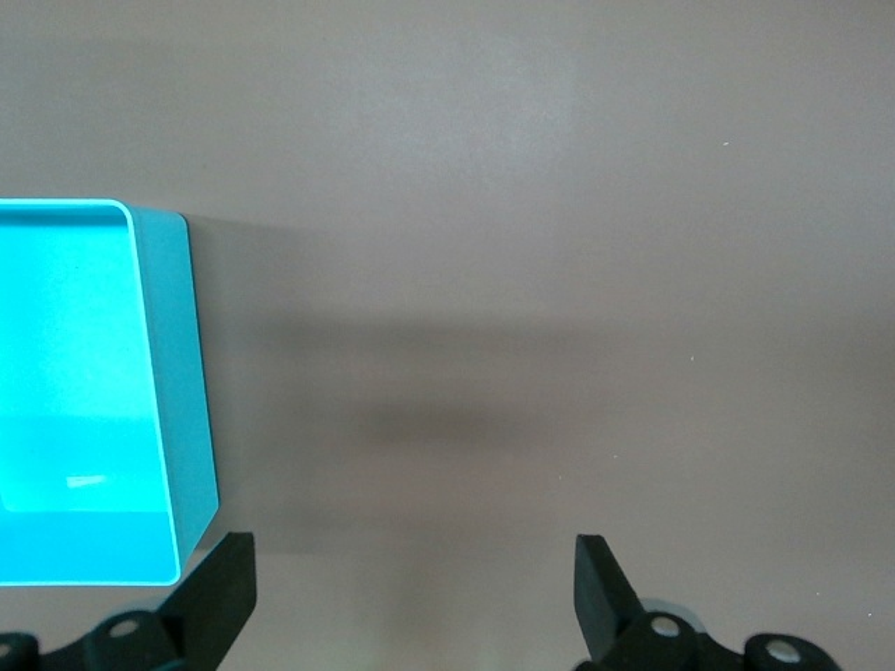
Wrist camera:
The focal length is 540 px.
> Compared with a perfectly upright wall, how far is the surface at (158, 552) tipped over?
approx. 1°
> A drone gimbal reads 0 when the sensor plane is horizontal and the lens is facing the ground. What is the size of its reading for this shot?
approx. 14°
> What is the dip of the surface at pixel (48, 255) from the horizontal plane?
approx. 1°
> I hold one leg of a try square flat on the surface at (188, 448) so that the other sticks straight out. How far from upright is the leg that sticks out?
approx. 84°
